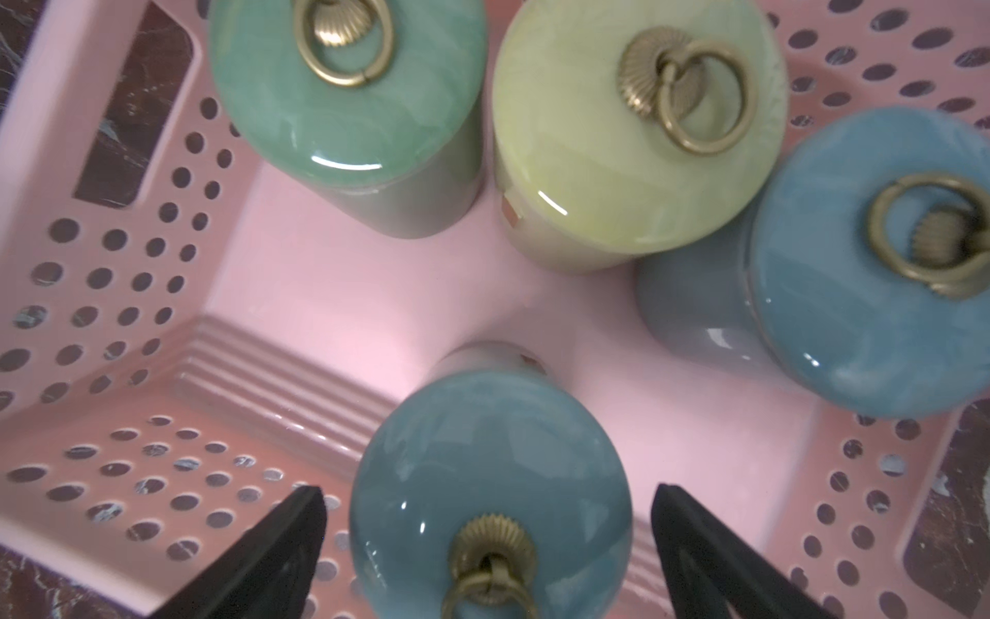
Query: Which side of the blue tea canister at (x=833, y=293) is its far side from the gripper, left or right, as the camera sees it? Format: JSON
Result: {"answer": "right"}
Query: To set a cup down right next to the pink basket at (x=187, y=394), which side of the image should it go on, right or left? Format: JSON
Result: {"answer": "left"}
